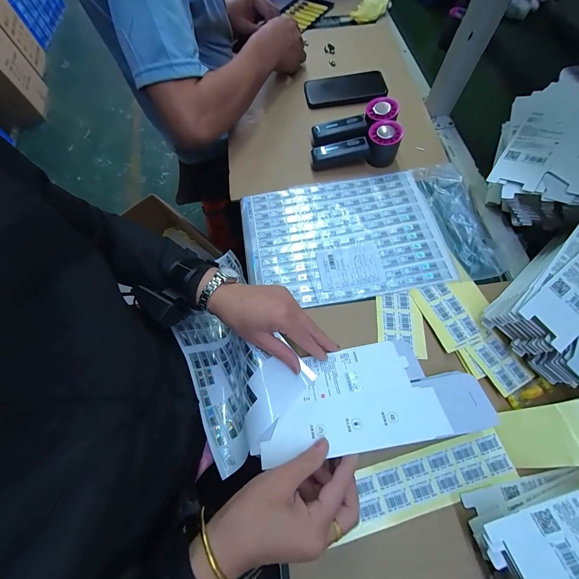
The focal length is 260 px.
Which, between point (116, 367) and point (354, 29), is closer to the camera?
point (116, 367)

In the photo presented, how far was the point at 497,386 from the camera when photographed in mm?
343

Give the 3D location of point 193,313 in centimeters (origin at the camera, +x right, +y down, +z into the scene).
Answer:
(-15.7, 3.8, 42.9)

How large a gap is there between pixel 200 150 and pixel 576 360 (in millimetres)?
787

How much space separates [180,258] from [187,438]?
0.717 feet

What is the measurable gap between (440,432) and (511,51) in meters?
1.013

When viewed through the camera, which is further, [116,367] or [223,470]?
[223,470]

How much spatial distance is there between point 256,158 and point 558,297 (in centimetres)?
52.3

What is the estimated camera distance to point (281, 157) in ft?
1.765

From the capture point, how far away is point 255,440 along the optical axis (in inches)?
12.12

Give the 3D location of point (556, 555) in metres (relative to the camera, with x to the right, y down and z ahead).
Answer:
(0.247, 0.246, 0.243)

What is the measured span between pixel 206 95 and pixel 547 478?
696mm

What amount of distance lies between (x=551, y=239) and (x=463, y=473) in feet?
1.226

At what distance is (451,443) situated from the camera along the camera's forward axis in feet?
1.079

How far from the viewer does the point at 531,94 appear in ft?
1.466

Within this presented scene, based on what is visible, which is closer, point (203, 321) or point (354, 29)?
point (203, 321)

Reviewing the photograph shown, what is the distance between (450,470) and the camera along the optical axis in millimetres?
318

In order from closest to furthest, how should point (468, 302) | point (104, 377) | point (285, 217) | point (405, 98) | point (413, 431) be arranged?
1. point (104, 377)
2. point (413, 431)
3. point (468, 302)
4. point (285, 217)
5. point (405, 98)

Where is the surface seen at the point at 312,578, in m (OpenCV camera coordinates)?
(0.025, 0.315, 0.287)

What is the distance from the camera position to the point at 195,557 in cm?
21.7

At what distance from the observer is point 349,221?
456mm

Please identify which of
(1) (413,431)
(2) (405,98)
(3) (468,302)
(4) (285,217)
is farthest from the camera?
(2) (405,98)

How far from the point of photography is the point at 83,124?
1762mm
